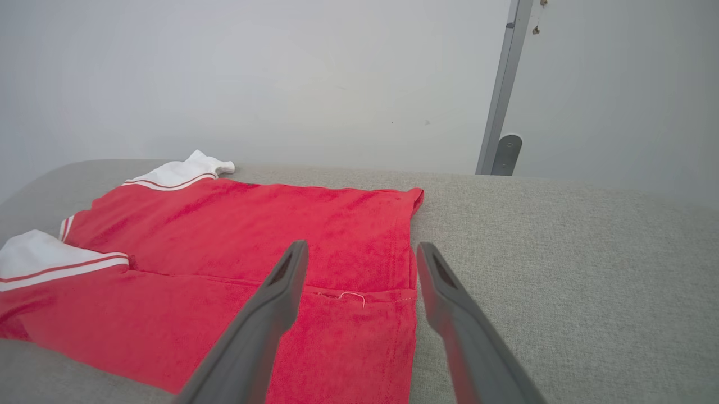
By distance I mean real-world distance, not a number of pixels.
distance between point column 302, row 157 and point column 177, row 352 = 19.8 inches.
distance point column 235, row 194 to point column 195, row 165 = 4.6 inches.
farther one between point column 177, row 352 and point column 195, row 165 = Point column 195, row 165.
